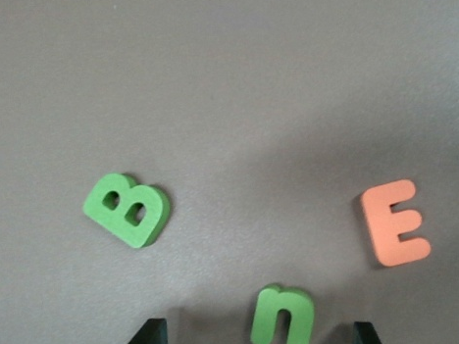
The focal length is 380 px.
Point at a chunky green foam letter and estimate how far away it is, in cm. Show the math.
Location: (116, 201)
Opposite edges: (95, 184), (161, 229)
Apparent size = sqrt((161 - 95)^2 + (229 - 184)^2) = 80 px
Real size: about 3.3 cm
Depth = focal length * real size / apparent size = 380 * 3.3 / 80 = 15.7 cm
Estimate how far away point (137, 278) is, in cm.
16.3
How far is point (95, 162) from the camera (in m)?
0.165
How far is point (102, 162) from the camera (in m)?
0.164
